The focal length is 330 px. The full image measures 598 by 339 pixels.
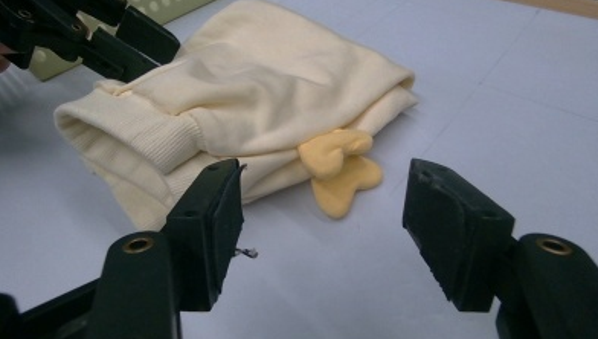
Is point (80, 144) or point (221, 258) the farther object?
point (80, 144)

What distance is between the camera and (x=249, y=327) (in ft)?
0.498

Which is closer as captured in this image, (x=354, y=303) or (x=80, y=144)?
(x=354, y=303)

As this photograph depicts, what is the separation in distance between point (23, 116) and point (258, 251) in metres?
0.246

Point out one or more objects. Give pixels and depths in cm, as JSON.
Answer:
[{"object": "garment", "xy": [257, 89], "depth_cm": 18.0}]

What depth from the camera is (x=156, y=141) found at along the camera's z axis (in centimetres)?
15.2

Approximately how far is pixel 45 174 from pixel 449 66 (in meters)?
0.317

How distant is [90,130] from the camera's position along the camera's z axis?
6.87 inches

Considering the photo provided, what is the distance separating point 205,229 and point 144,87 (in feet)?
0.414

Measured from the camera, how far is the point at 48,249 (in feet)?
0.618

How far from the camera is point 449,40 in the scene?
0.300m

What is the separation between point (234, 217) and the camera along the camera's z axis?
95mm

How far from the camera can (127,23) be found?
0.755 ft

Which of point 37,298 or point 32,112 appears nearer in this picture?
point 37,298

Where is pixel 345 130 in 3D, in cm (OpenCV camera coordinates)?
(2.7, -2.3, 19.6)

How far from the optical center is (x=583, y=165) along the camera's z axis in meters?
0.197

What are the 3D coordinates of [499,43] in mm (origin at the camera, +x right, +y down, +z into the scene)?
(176, -111, 291)

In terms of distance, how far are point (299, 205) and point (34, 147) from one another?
21.0 centimetres
